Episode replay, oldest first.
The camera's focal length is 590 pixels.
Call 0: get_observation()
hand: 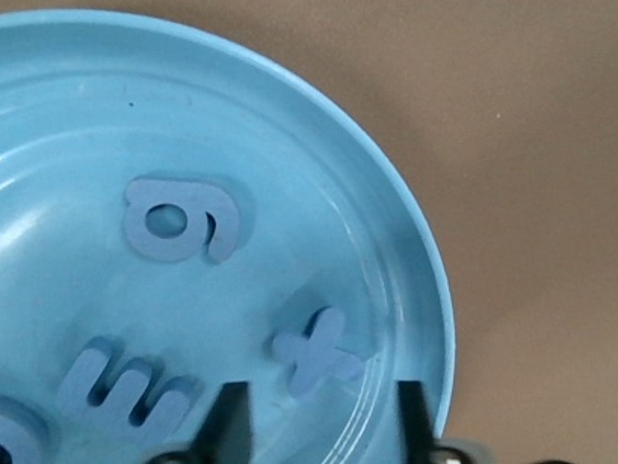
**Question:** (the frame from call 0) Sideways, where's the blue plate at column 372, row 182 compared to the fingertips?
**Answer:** 0.014 m right

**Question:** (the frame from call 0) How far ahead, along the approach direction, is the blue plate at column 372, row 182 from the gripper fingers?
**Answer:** 0.010 m

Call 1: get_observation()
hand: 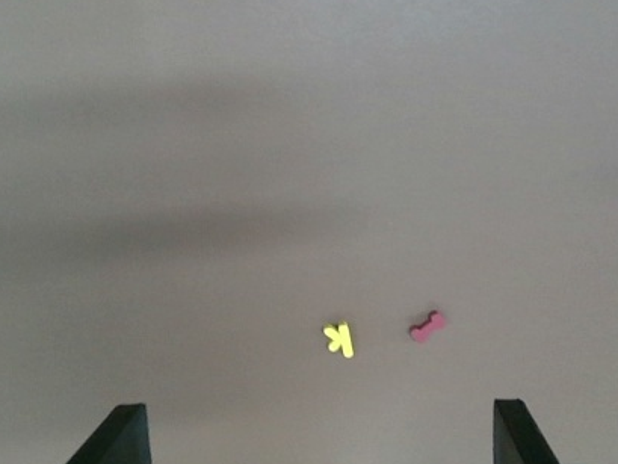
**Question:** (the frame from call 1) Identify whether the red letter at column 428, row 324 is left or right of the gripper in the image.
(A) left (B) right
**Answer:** (B)

